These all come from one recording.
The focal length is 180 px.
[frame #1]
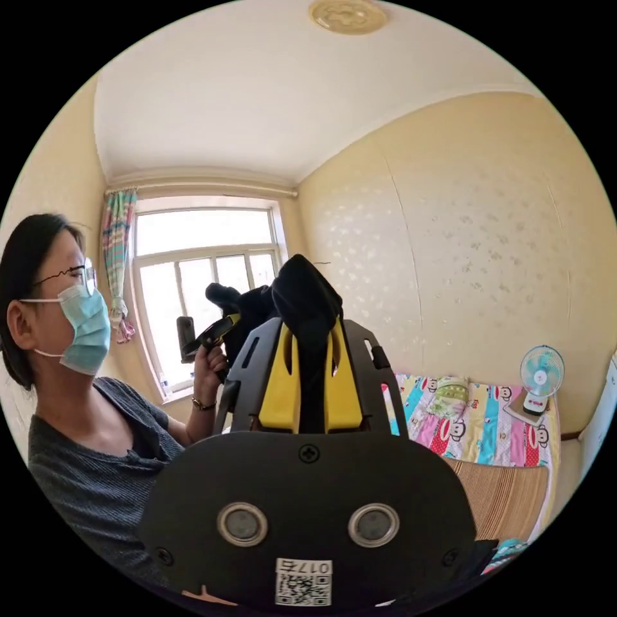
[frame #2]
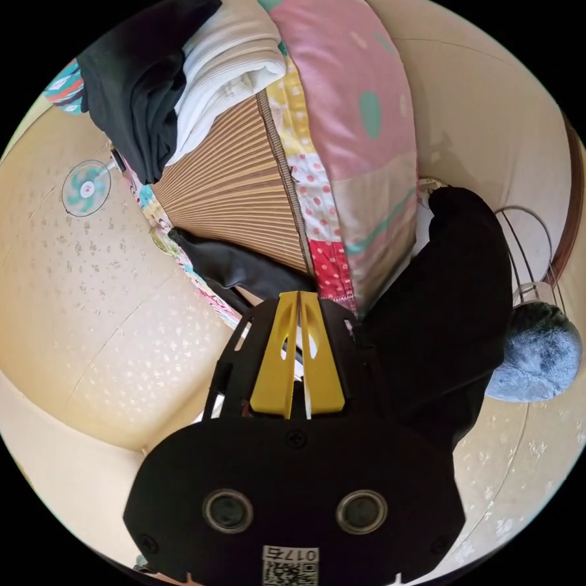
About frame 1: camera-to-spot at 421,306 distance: 4.6 feet
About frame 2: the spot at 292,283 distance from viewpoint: 1.1 feet
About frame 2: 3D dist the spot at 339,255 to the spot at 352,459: 0.8 feet
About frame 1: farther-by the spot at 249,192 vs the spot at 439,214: 2.4 feet
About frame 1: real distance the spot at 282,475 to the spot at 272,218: 8.6 feet
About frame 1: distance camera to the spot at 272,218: 7.3 feet
